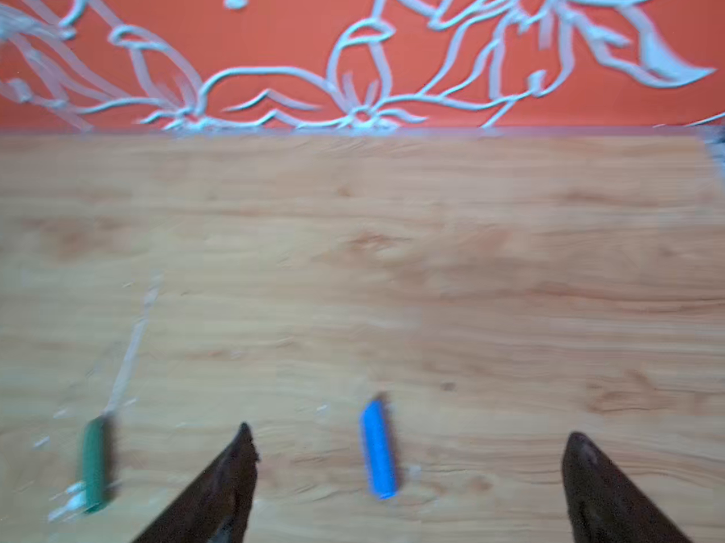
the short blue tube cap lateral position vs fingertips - left 0.8 inches
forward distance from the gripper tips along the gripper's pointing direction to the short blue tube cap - 4.3 inches
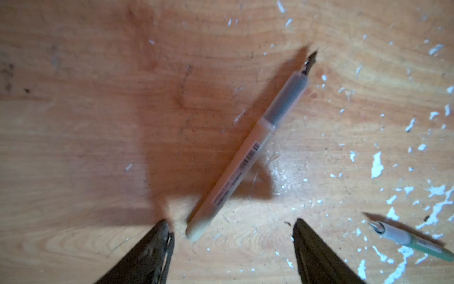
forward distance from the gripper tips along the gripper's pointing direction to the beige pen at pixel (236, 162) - 0.6 inches
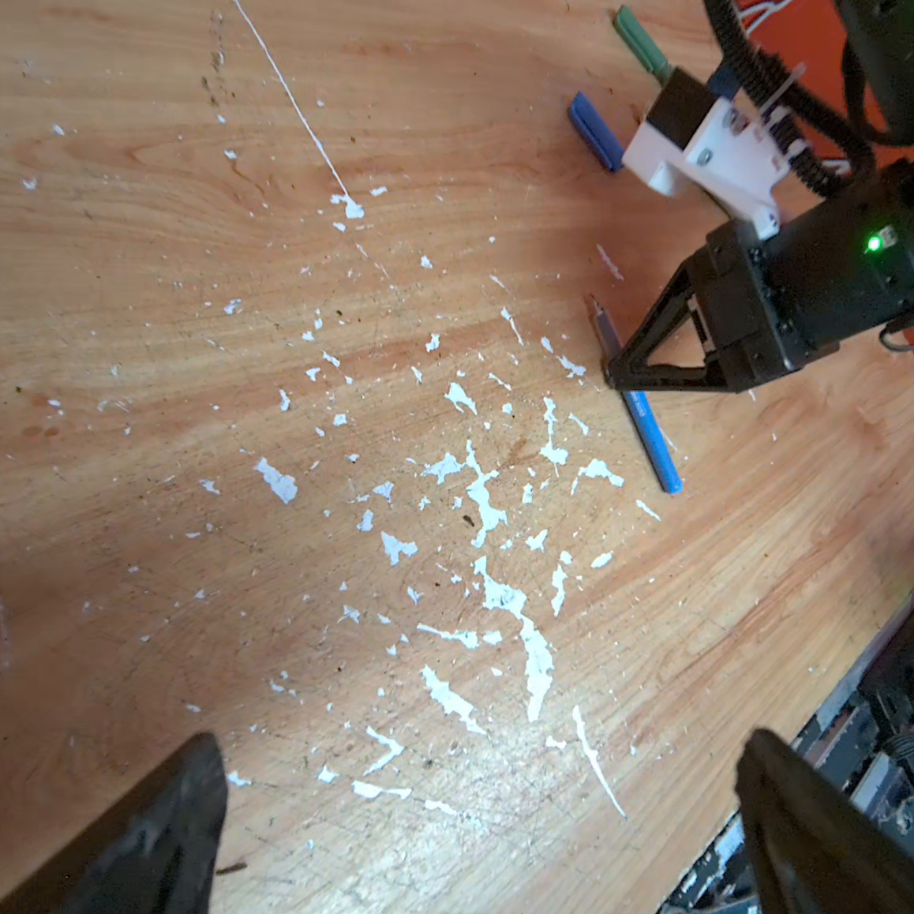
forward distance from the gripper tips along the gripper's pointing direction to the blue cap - 14.6 inches
